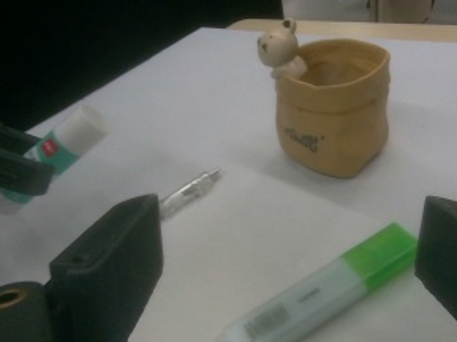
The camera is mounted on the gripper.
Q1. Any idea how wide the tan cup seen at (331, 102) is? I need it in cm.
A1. Roughly 7.4 centimeters.

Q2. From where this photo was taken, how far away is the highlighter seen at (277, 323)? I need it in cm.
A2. Roughly 17.0 centimeters.

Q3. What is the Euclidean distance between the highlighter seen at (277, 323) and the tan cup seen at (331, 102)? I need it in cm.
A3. Roughly 13.2 centimeters.

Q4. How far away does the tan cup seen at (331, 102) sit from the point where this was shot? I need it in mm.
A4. Roughly 210 millimeters.

